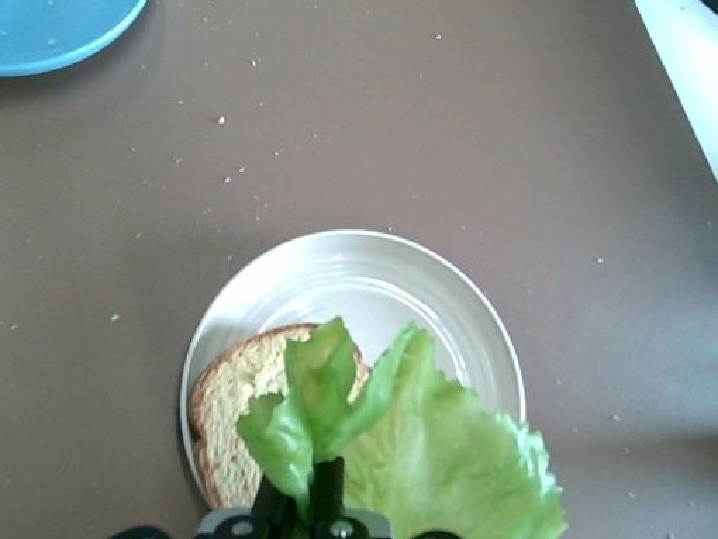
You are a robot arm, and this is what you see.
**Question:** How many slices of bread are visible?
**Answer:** There is one slice of bread visible.

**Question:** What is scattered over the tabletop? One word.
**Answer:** Crumbs

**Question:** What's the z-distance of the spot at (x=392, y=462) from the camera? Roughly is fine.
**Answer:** 148 mm

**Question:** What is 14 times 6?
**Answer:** 14 times 6 is 84.

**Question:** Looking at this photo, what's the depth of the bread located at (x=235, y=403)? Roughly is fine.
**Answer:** 274 mm

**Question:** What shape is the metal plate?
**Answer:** The metal plate is round.

